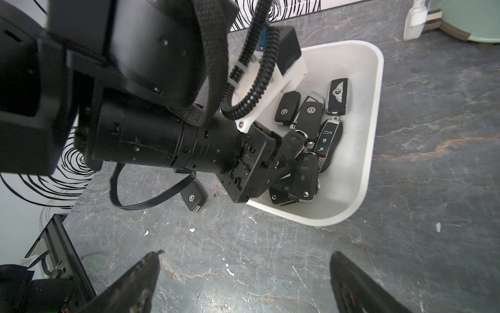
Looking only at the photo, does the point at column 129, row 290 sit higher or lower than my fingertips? Lower
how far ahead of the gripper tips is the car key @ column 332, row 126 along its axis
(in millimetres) 181 mm
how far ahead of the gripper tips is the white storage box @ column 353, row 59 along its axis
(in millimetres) 231 mm
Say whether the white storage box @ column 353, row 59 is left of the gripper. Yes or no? No
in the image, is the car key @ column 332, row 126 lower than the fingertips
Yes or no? No
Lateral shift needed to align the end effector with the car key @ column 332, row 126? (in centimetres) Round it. 12 cm right
